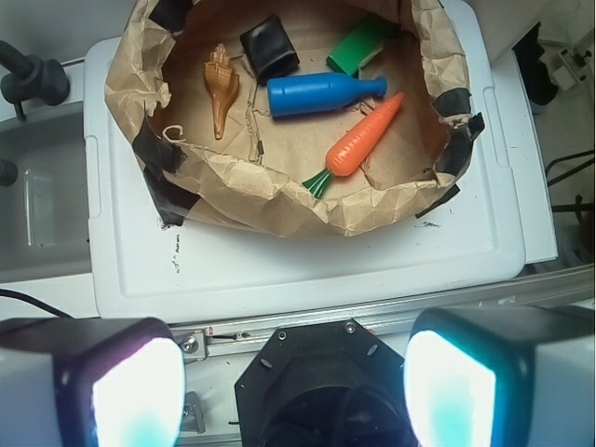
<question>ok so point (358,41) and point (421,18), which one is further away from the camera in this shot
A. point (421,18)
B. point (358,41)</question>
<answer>B</answer>
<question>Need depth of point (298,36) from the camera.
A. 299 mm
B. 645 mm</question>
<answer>A</answer>
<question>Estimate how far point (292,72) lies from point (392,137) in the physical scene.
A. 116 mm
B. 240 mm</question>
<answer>A</answer>
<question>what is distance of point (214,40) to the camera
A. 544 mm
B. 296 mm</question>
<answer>B</answer>
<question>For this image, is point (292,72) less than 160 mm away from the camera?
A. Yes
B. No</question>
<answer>B</answer>
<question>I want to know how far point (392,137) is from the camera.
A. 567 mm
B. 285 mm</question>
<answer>B</answer>
